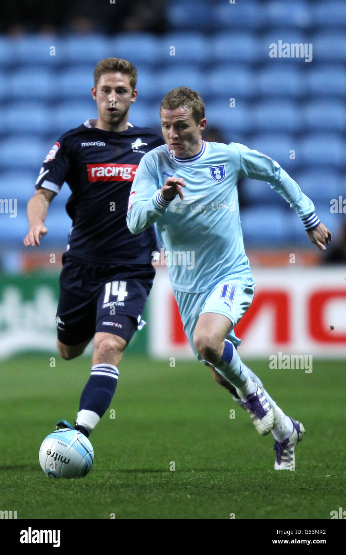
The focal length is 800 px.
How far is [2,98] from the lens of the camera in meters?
15.9

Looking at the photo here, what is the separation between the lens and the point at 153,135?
17.1 feet

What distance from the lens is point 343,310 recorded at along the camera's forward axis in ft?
33.0

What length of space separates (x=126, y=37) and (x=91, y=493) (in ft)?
46.1

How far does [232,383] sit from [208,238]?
81 centimetres

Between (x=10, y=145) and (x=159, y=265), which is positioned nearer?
(x=159, y=265)

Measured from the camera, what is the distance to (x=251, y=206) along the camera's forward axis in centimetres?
1335

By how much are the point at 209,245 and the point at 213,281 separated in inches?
8.1

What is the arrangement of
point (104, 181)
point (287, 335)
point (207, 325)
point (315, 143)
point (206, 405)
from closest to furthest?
point (207, 325) < point (104, 181) < point (206, 405) < point (287, 335) < point (315, 143)

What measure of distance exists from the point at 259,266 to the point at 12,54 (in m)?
8.63

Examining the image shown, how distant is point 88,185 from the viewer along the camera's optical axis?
498 centimetres

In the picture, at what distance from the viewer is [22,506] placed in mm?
3361

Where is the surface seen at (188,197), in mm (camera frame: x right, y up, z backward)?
(87, 444, -4457)

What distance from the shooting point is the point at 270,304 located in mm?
10305

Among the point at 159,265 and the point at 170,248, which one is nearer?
the point at 170,248

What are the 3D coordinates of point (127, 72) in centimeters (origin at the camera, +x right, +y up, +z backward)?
(-28, 124, -487)

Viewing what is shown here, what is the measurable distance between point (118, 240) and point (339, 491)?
2040mm

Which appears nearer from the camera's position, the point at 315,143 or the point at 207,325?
the point at 207,325

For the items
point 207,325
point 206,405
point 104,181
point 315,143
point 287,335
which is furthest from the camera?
point 315,143

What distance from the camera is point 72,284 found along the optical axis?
16.2 feet

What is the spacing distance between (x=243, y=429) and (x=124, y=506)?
3.17m

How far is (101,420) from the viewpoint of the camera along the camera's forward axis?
275 inches
